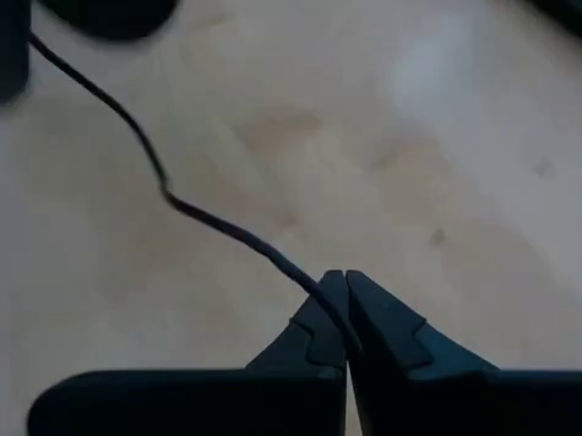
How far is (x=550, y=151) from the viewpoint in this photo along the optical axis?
203 millimetres

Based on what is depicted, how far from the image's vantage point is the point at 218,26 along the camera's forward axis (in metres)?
0.246

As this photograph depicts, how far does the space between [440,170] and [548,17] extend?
148 millimetres

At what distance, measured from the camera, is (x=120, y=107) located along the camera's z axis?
0.714 feet

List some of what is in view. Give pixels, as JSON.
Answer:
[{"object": "cord", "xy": [175, 201]}]

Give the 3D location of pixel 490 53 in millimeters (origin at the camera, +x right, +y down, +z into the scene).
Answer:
(121, -100, 235)

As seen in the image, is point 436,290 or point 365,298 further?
point 436,290

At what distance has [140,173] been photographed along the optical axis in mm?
198

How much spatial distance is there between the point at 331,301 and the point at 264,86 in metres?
0.169

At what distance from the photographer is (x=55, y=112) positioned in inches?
8.53

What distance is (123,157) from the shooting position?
20.3cm

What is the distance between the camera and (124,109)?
0.217 m

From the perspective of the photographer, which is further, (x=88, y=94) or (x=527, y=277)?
(x=88, y=94)

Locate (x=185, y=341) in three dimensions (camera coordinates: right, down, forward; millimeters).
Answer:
(-42, 50, 162)

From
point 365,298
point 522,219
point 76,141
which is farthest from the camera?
point 76,141

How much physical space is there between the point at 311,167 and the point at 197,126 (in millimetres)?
64

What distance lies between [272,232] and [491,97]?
0.147m

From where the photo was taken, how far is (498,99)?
21.9cm
